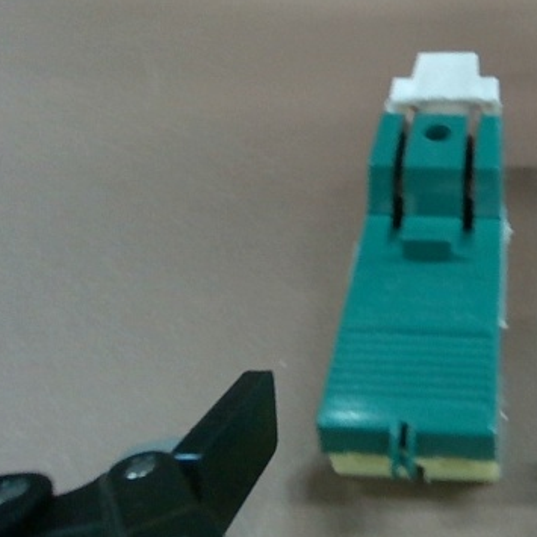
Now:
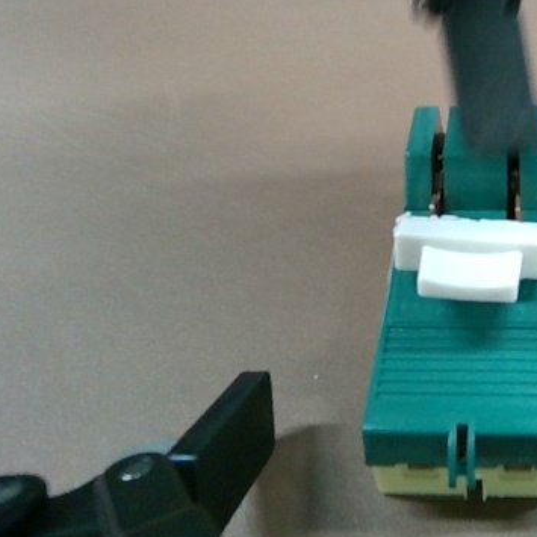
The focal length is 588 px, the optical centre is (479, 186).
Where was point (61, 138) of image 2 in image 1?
[42, 113]
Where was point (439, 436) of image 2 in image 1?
[383, 432]
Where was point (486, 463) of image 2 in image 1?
[426, 454]
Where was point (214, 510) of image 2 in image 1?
on the gripper
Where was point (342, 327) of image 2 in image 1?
[309, 317]
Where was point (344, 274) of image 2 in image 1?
[312, 265]
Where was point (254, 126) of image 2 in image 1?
[232, 108]
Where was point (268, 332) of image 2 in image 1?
[240, 319]
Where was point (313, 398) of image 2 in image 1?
[280, 384]
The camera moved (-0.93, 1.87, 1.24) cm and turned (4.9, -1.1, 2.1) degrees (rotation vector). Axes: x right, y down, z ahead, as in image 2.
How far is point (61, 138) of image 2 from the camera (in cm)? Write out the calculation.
Match in image 1: (42, 113)
Lens distortion: too large to triangulate
Depth ≈ 27.0 cm
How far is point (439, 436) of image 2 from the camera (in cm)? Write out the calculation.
Match in image 1: (383, 432)
Lens distortion: small
Without the rotation = (383, 432) rotated by (-4.9, 1.1, -2.1) degrees = (401, 496)
Parallax in y = 496 − 436 = 60 px
Pixels from centre = 496 − 186 = 310 px
Depth = (focal length × move down − pixels from centre × move ahead) / parallax = (588 × 1.87 − 310 × 1.24) / 60 = (1099.56 − 384.4) / 60 = 715.16 / 60 = 11.9 cm
